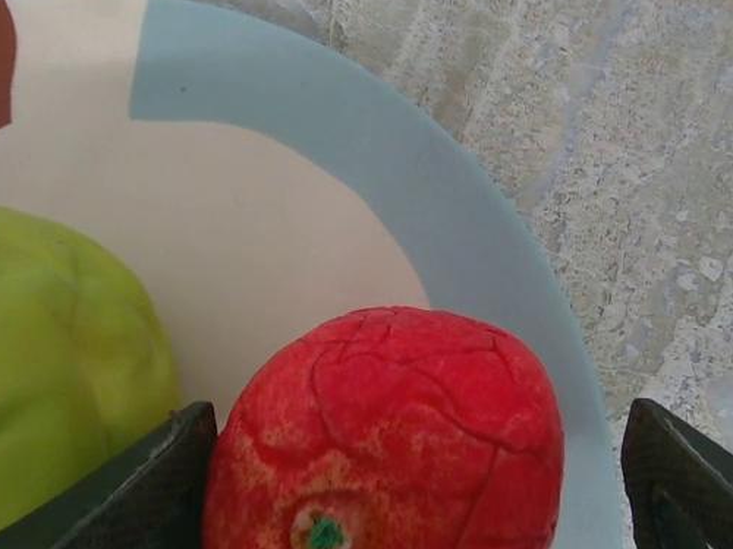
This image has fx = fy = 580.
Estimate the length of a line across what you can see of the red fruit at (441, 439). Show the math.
True size ~ 5.1 cm
Endpoints: (219, 439), (562, 439)
Apparent size = 562 - 219 = 343 px
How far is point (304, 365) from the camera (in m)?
0.085
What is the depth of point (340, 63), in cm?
14.4
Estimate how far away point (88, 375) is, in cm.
8.5
